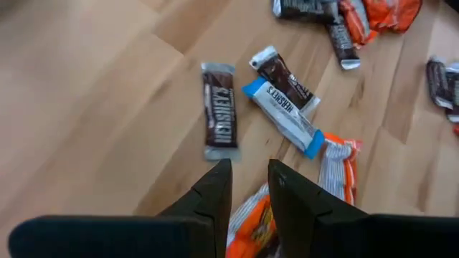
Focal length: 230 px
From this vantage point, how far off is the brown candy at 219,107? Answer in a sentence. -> It's roughly 203 mm from the lens.
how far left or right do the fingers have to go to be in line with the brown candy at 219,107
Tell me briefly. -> 21 mm to the left, more or less.
